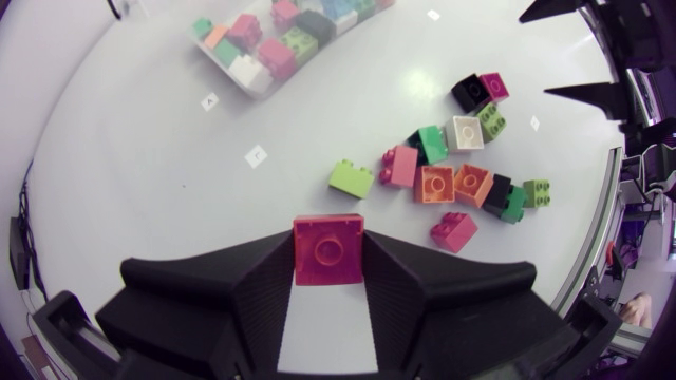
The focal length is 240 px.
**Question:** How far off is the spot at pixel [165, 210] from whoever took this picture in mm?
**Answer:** 209

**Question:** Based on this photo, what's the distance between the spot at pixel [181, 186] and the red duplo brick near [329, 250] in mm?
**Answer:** 190

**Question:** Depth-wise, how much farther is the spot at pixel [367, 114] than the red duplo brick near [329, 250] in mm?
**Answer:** 122

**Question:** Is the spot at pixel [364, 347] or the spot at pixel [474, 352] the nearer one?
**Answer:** spot at pixel [474, 352]

